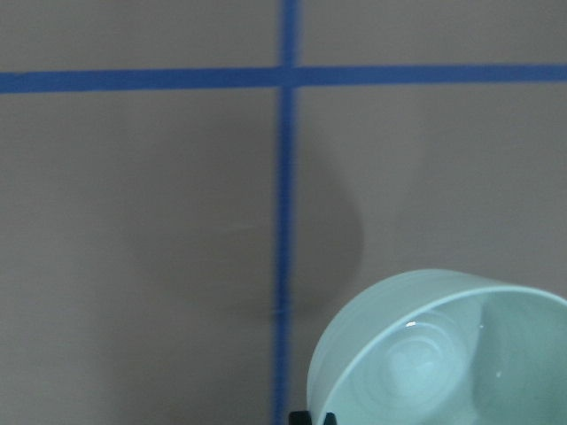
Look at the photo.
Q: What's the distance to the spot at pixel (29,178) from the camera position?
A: Approximately 22.0 cm.
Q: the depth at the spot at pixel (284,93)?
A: Approximately 22.8 cm.
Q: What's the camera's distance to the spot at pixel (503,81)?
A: Approximately 24.6 cm.
